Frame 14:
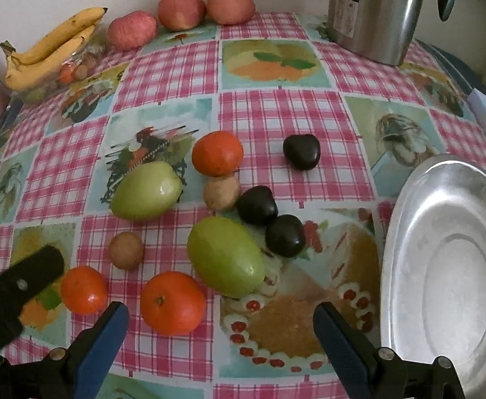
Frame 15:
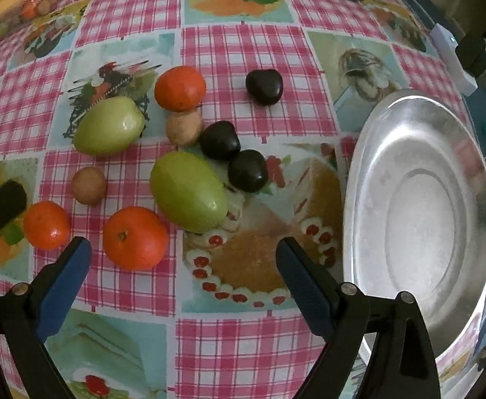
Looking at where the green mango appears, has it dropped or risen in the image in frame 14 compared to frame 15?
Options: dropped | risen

dropped

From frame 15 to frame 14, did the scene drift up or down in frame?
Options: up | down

down

